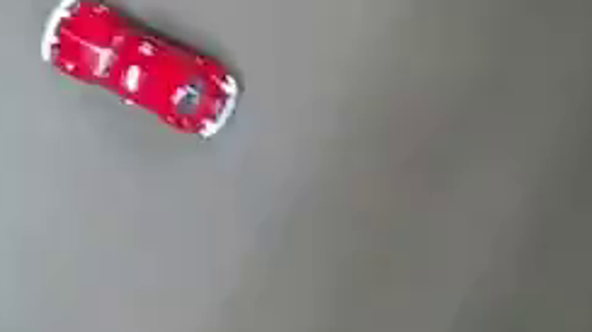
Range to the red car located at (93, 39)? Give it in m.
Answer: Looks like 0.549 metres.
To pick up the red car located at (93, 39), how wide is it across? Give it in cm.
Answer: Just about 4.0 centimetres.
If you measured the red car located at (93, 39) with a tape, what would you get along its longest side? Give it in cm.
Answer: Estimated 12.2 centimetres.
